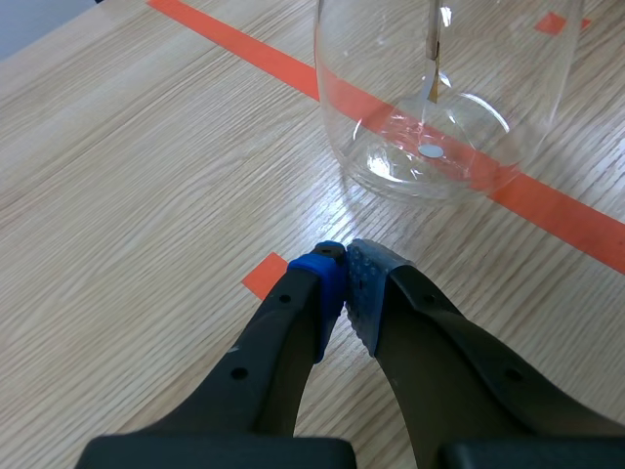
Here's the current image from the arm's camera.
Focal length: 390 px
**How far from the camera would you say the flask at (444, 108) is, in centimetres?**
Its depth is about 19.7 centimetres.

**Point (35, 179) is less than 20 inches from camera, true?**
Yes

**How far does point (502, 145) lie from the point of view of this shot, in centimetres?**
Its depth is about 17.7 centimetres.

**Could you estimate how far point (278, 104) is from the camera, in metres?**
About 0.227 metres from the camera.

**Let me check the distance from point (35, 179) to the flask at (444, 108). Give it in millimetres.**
Just about 252 millimetres.

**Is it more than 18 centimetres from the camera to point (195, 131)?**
Yes

